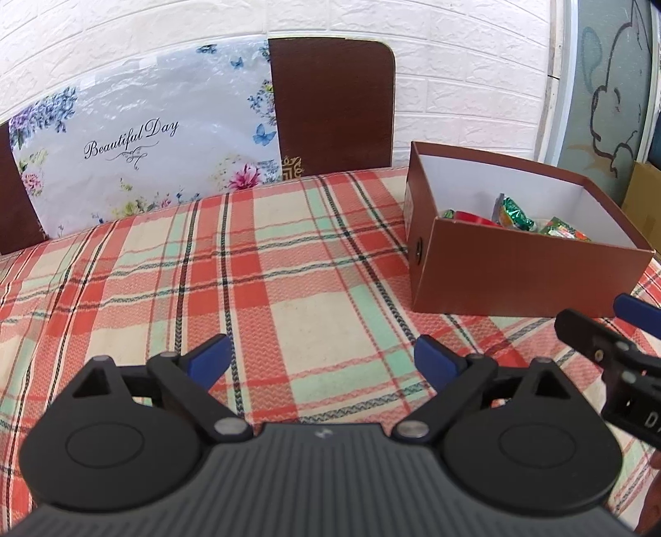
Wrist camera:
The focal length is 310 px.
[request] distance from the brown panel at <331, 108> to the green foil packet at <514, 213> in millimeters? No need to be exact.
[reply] ~319 mm
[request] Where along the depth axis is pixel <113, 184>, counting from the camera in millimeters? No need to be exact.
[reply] ~408 mm
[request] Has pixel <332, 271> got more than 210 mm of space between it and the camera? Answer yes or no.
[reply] yes
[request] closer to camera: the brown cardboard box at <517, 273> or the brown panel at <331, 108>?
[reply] the brown cardboard box
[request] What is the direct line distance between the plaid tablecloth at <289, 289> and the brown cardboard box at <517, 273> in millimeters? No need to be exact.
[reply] ~213 mm
